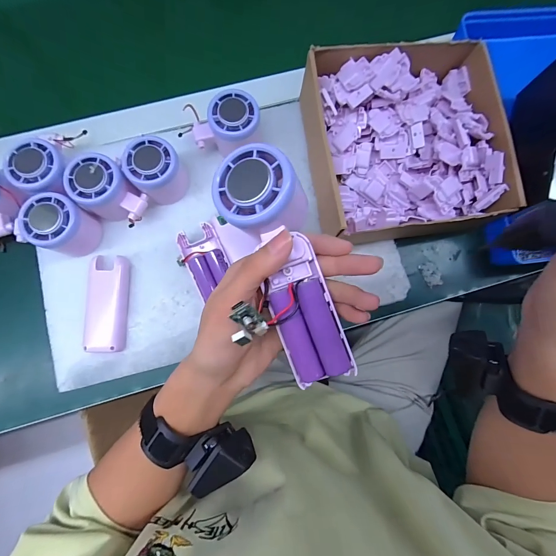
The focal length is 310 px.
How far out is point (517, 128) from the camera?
1.238 ft

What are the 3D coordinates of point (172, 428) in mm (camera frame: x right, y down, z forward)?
(-84, 120, 246)

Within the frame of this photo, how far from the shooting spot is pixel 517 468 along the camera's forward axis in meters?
0.287

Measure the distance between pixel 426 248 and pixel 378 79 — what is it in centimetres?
19.8

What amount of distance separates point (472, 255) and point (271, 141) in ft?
0.939

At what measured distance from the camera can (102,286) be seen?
340 mm

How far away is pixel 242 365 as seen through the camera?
23.4 cm

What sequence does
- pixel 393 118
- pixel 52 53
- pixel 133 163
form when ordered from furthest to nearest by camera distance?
pixel 52 53
pixel 393 118
pixel 133 163

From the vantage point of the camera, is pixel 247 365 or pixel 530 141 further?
pixel 530 141

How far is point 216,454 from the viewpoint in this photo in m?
0.245

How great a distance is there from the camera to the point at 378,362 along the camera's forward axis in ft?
1.651

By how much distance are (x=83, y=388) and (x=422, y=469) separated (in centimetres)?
41.3

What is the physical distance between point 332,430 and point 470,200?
0.314 meters

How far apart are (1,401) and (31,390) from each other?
4.3 centimetres

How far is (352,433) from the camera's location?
1.275 feet

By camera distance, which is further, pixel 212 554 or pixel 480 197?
pixel 480 197

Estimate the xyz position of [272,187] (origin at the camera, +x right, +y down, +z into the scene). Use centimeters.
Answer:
(-0.3, -5.7, 19.3)

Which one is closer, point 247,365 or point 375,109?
point 247,365

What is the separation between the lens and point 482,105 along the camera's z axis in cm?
34.3

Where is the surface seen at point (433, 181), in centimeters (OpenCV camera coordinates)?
(16.5, -10.2, 32.6)

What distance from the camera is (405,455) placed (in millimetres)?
390

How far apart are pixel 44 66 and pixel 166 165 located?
52.7 cm

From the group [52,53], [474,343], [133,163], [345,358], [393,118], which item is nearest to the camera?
[345,358]
